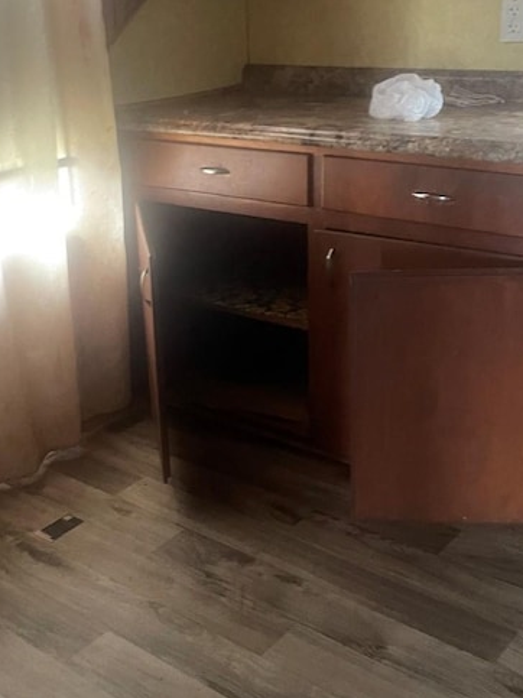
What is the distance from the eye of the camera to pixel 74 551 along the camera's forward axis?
224 centimetres

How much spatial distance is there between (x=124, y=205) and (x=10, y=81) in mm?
548

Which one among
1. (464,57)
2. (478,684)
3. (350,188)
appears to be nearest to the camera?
(478,684)

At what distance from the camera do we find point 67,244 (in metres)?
2.55

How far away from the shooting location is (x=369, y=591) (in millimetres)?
2085

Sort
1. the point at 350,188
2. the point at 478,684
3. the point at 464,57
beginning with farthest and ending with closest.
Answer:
the point at 464,57
the point at 350,188
the point at 478,684

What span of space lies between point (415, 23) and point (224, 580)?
159 centimetres

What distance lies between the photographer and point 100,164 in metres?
2.50

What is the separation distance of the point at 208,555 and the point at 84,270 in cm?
88

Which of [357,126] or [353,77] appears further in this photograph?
[353,77]

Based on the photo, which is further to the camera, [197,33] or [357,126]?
[197,33]

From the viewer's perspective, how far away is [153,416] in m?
2.73

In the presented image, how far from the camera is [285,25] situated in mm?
2920

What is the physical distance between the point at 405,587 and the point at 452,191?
853 mm

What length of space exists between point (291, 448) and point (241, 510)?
32cm

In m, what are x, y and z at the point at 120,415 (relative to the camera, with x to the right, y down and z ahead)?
(-0.42, 0.20, 2.85)

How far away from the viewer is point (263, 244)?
9.72ft

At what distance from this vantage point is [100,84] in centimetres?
244

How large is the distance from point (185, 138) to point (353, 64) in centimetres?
65

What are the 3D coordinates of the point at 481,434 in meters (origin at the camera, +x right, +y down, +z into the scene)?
(0.48, 0.19, 2.17)

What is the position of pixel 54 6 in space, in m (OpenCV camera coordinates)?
(-0.51, -0.85, 2.31)

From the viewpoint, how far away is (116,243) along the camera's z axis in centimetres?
262

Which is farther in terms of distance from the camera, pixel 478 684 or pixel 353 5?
pixel 353 5
